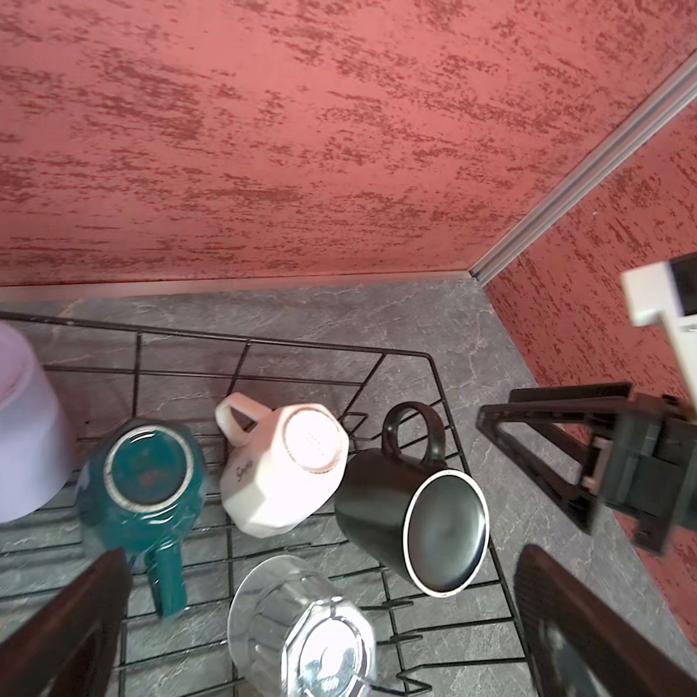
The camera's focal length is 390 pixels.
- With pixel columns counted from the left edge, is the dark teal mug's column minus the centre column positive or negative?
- Negative
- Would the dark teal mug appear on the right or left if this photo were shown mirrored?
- Right
